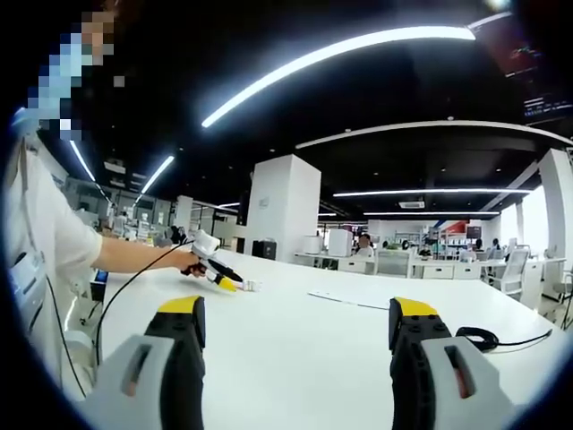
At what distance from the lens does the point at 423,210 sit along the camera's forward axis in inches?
194.49

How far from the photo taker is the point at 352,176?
435.3cm

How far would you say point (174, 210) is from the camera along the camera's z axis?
5.218 meters

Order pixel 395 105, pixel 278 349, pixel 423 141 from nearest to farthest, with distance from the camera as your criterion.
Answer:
pixel 278 349 → pixel 395 105 → pixel 423 141

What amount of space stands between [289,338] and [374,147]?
3.495 metres

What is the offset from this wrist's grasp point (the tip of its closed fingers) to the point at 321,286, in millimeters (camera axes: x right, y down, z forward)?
(89, 211, 582)

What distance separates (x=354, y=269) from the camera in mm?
2330

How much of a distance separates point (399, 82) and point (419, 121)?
2.669 feet

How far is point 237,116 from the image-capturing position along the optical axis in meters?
2.617

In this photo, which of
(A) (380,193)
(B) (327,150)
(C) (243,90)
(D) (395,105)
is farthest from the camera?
(A) (380,193)

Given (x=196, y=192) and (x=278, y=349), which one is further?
(x=196, y=192)

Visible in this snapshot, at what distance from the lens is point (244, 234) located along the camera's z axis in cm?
378.3

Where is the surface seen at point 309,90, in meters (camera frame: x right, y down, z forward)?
(0.167, -1.670, 2.060)

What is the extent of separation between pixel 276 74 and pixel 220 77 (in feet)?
2.786

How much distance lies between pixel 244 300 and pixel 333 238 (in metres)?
2.357

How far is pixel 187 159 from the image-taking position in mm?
3871

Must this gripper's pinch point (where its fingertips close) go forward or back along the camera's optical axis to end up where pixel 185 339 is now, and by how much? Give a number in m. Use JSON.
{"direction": "back", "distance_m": 0.069}

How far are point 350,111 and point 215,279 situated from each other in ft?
8.946

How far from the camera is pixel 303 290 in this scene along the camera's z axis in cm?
62.2

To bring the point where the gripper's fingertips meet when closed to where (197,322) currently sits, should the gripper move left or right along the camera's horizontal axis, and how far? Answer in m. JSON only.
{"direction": "left", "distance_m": 0.065}

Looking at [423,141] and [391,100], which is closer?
[391,100]

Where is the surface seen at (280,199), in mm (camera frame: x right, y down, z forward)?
(-287, -352, 3420)

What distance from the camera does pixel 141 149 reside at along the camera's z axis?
3199 millimetres

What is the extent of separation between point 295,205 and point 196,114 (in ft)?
7.936

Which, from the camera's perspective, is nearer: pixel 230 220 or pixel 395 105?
pixel 395 105

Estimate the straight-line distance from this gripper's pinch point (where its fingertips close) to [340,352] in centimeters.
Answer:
18.5

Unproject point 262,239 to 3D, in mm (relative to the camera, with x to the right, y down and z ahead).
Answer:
(-625, 389, 3461)
